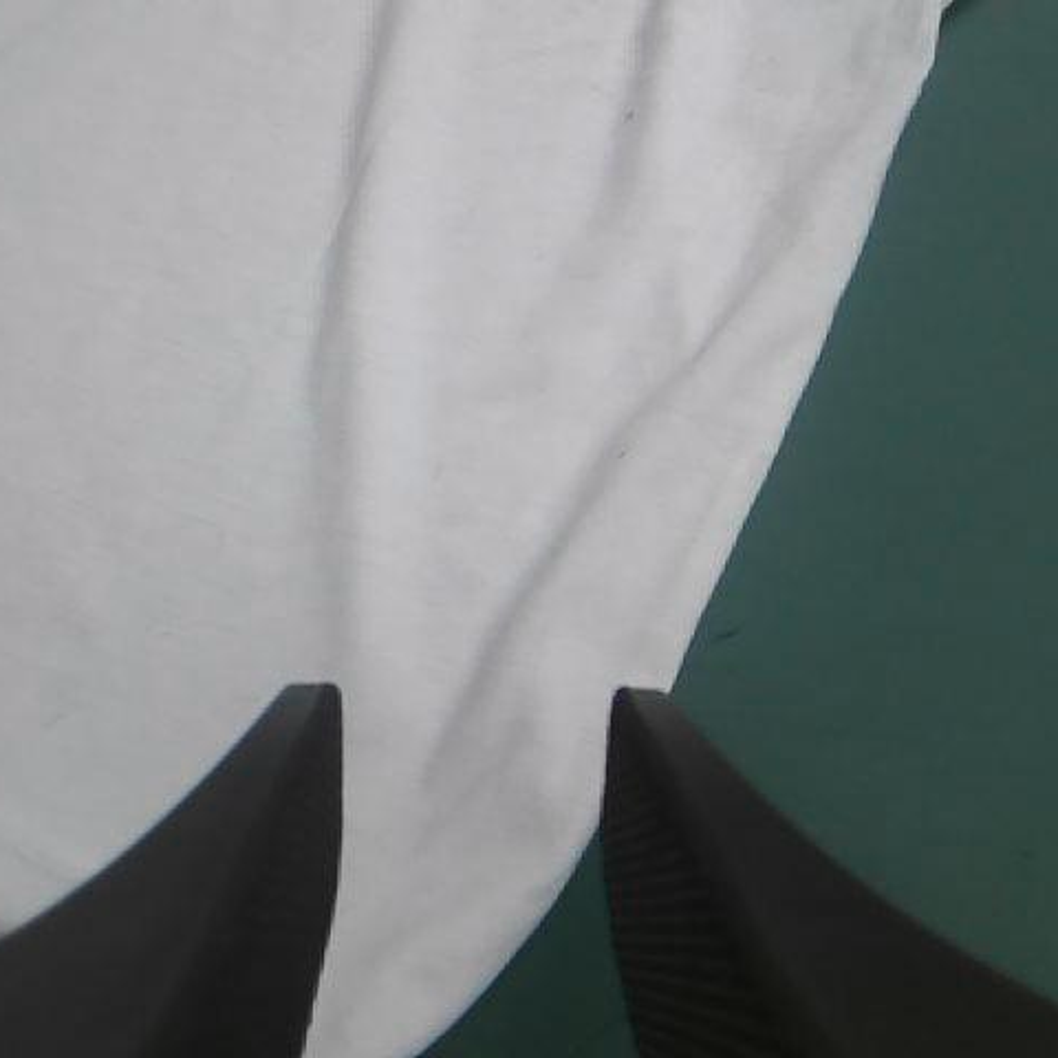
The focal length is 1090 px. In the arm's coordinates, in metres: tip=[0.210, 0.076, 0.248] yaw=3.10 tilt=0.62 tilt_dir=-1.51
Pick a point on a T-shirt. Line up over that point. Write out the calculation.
T-shirt: at (201, 331)
Going straight down, the gripper lands at: (506, 762)
Offset right in the picture ≈ -0.090 m
Offset up in the picture ≈ 0.120 m
Picture right, in the arm's axes = (cos(yaw), sin(yaw)) = (cos(3.10), sin(3.10)) = (-0.999, 0.042)
Picture up, in the arm's axes = (-sin(yaw), cos(yaw)) = (-0.042, -0.999)
Move = offset right × picture right + offset up × picture up = -0.090 × (-0.999, 0.042) + 0.120 × (-0.042, -0.999) = (0.085, -0.124) m
New position = tip + move = (0.210, 0.076) + (0.085, -0.124) = (0.295, -0.048) m
Length of the move = √(0.085² + (-0.124)²) = 0.150 m
Already lined up (within 0.02 m)? 0.150 ≥ 0.02, so no
